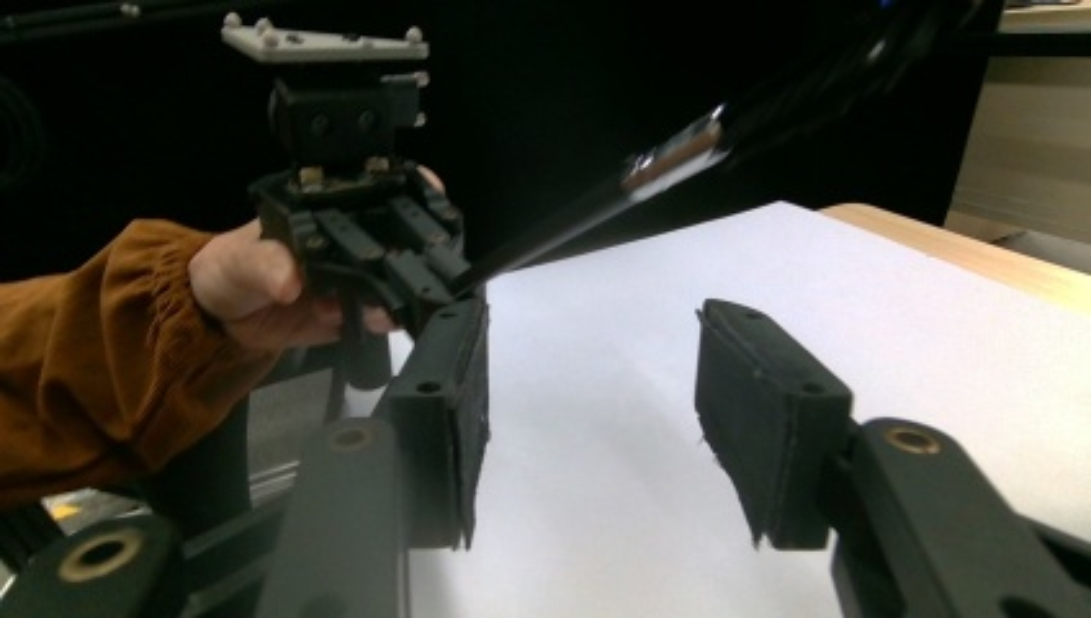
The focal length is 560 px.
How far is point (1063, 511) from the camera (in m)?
0.249
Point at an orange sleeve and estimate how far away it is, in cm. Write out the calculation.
Pixel: (127, 377)
Endpoints: (65, 274), (156, 471)
Apparent size = sqrt((156 - 65)^2 + (471 - 274)^2) = 217 px
Actual size: about 12.1 cm
Depth = focal length * actual size / apparent size = 560 * 12.1 / 217 = 31.2 cm
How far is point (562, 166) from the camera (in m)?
0.847
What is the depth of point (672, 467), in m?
0.307
